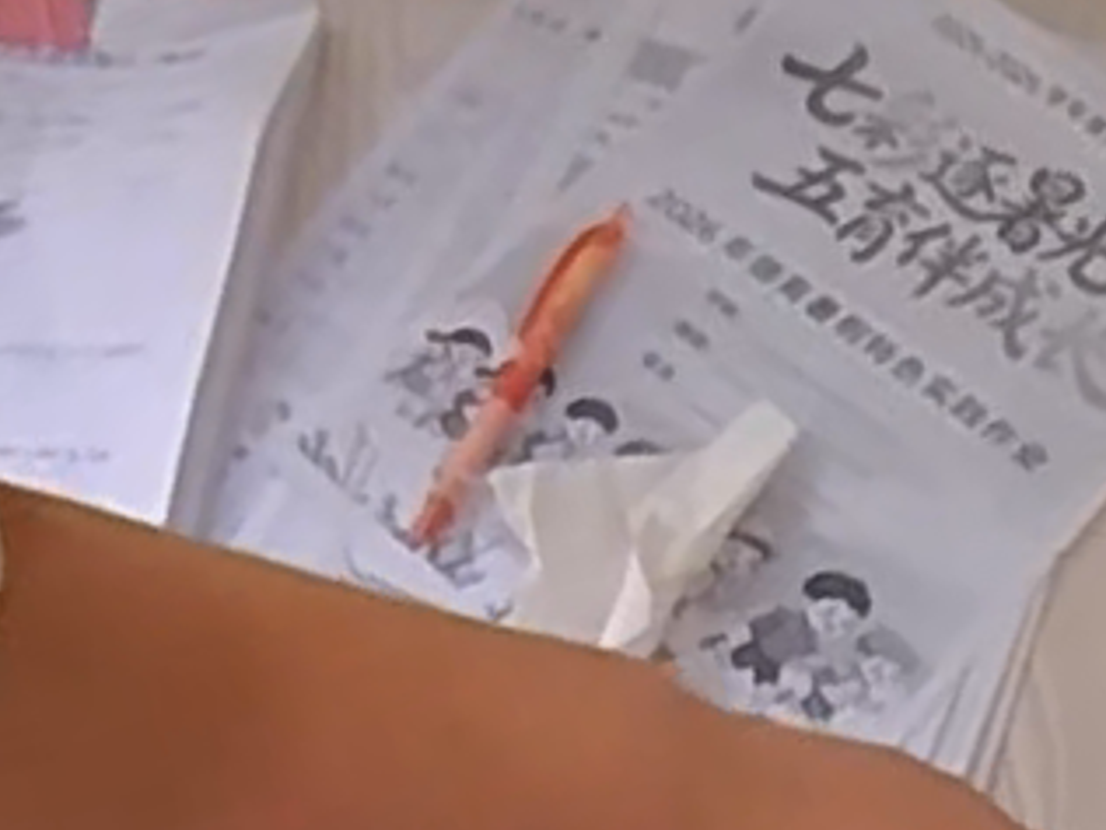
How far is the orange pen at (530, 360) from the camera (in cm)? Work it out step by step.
Opposite edges: (611, 211), (426, 550)
True size across the view ≈ 12.4 cm
Apparent size = √((611 − 426)² + (550 − 211)²) = 386 px
Focal length ≈ 2090 px
Distance = focal length × true size ÷ apparent size = 2090 × 12.4 ÷ 386 = 67.1 cm
